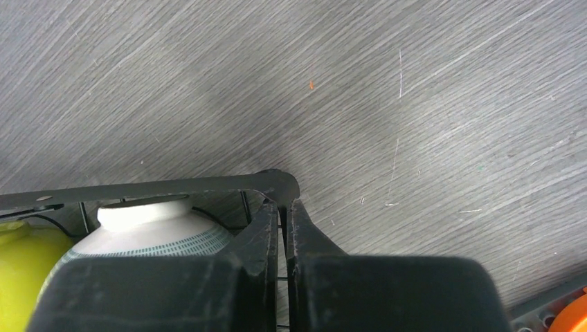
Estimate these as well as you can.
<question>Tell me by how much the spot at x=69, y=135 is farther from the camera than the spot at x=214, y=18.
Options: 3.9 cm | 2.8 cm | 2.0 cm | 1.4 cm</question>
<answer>3.9 cm</answer>
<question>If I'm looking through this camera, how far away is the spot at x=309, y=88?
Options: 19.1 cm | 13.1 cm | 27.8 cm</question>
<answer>19.1 cm</answer>
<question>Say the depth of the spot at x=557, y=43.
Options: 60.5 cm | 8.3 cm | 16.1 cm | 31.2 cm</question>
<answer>16.1 cm</answer>
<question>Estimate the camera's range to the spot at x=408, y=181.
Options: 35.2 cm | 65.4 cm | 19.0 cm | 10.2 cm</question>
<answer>19.0 cm</answer>
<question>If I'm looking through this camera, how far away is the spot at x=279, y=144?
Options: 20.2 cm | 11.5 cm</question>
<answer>20.2 cm</answer>
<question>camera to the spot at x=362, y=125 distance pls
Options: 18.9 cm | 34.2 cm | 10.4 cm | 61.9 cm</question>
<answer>18.9 cm</answer>
